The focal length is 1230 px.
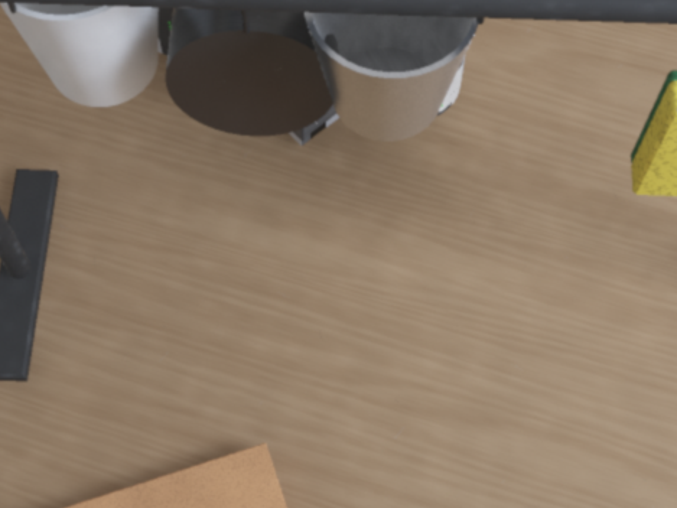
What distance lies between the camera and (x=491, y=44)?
0.96 metres

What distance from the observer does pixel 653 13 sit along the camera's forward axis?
21.79 inches

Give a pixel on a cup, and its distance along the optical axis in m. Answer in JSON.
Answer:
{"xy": [390, 39], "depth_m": 0.654}

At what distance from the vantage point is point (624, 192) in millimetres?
906

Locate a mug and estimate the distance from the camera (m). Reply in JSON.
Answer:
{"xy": [276, 45], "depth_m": 0.599}

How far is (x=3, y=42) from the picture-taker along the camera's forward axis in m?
0.96

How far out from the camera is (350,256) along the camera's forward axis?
88.4 cm

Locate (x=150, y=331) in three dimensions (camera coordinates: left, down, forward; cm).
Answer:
(13.1, 5.4, 86.0)

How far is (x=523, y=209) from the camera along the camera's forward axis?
900mm

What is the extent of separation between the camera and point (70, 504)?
0.81 m

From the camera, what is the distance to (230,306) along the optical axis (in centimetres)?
86.8

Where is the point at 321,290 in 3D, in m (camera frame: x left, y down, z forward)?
(0.012, 0.026, 0.873)
